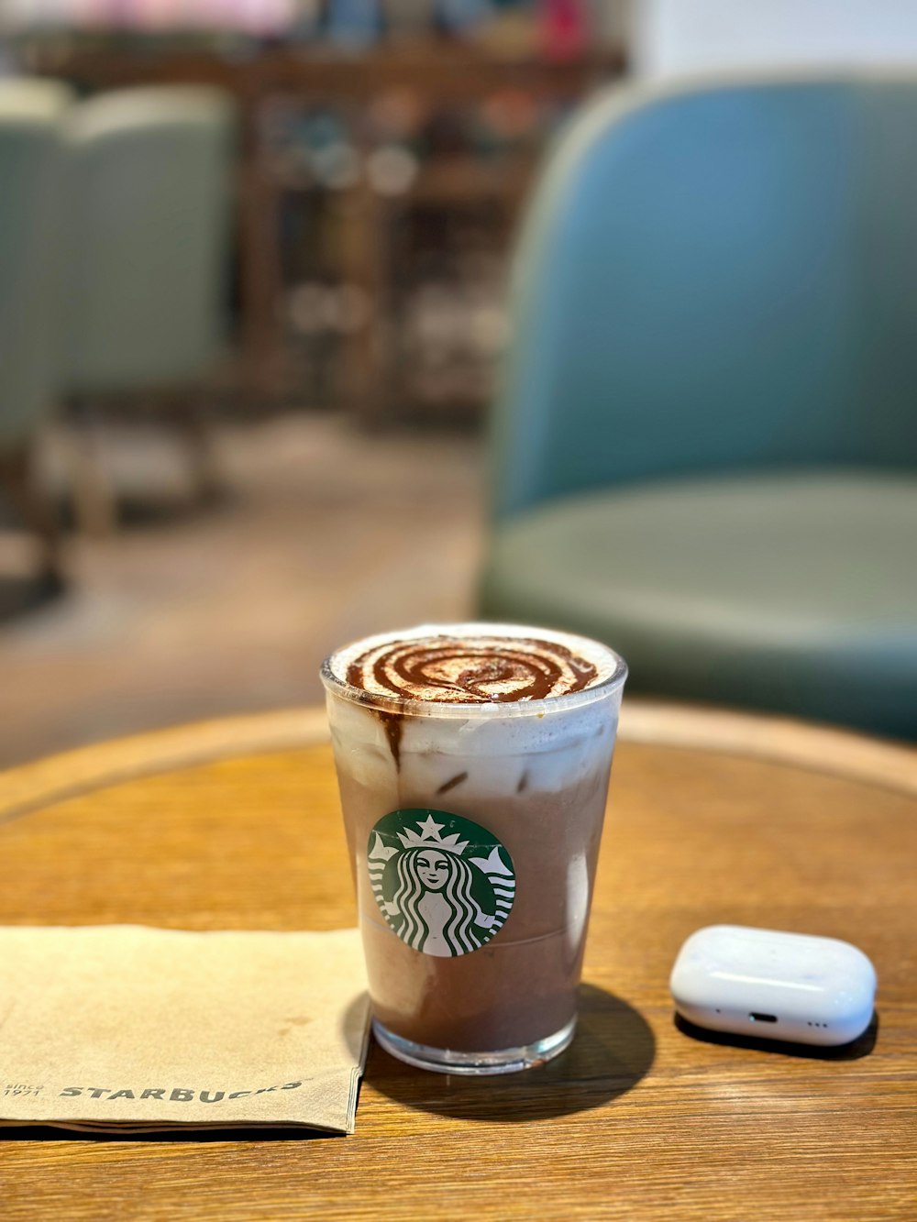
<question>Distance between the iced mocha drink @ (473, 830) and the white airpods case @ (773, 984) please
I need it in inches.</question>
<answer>4.0 in</answer>
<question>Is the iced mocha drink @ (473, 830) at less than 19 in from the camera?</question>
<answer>Nope</answer>
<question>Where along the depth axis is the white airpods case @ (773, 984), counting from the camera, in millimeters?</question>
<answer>640 mm</answer>
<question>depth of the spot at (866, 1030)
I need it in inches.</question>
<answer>25.3 in</answer>
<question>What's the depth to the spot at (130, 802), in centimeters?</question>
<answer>72.1 cm</answer>
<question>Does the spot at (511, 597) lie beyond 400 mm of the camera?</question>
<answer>Yep</answer>
